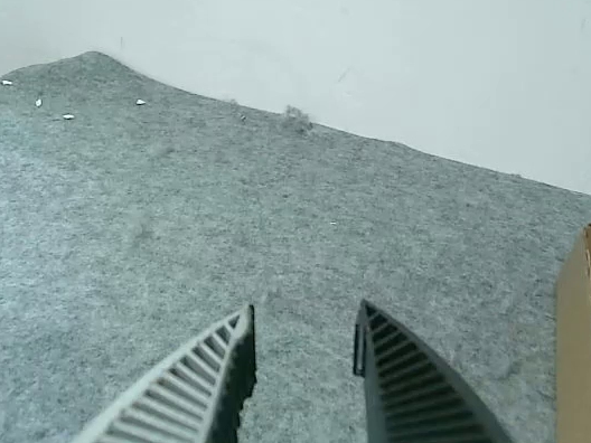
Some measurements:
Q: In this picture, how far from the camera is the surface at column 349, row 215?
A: It's roughly 45.1 centimeters from the lens.
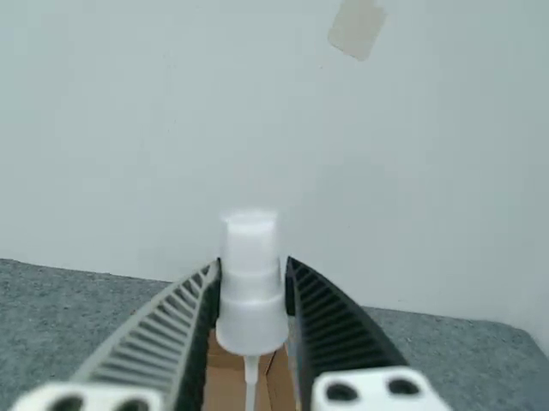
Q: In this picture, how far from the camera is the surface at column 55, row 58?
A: It's roughly 39.3 centimeters from the lens.
